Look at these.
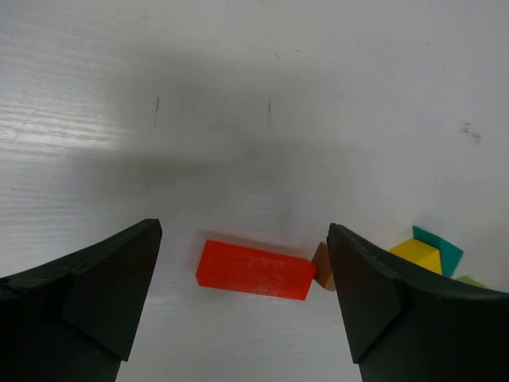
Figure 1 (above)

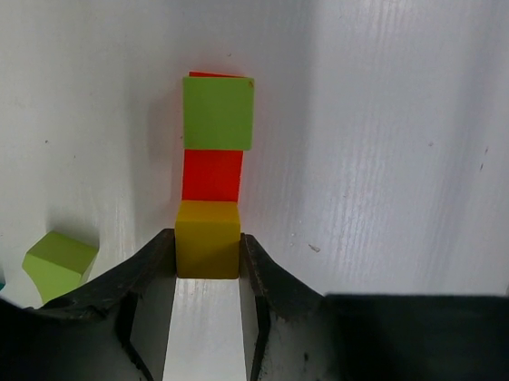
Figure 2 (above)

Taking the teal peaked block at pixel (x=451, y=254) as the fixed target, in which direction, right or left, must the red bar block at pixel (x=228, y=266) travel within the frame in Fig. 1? Right
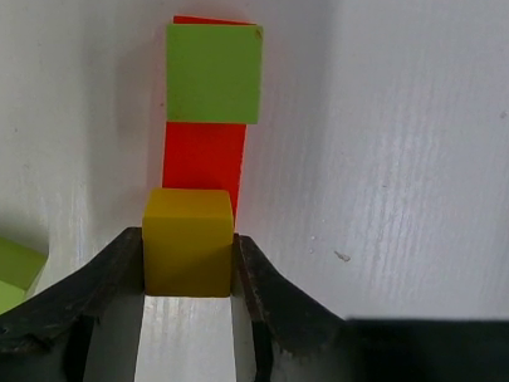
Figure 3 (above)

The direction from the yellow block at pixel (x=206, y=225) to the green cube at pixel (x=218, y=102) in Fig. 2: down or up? Up
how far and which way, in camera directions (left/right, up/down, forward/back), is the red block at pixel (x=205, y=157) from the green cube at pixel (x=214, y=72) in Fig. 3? 0.1 in left, 0.8 in down and 1.3 in forward
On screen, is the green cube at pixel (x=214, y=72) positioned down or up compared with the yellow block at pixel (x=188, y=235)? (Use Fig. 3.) Up
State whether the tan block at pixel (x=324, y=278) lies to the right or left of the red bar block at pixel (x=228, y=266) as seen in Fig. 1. Right
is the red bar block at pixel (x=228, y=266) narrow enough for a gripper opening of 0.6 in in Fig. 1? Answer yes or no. No
